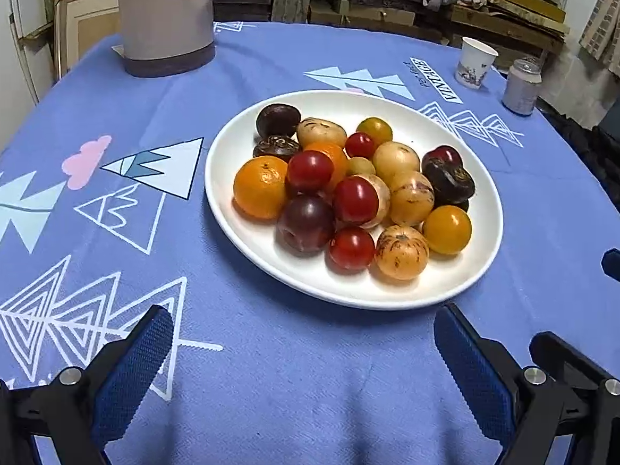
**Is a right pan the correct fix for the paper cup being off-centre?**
yes

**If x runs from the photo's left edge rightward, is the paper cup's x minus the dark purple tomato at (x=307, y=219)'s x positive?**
yes

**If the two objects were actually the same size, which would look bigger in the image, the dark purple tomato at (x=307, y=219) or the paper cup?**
the dark purple tomato

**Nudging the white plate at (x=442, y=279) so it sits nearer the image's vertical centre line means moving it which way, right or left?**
left

